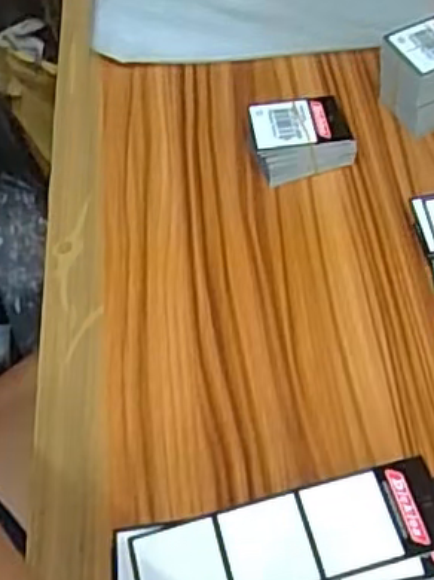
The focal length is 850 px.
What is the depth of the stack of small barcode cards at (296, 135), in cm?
47.3
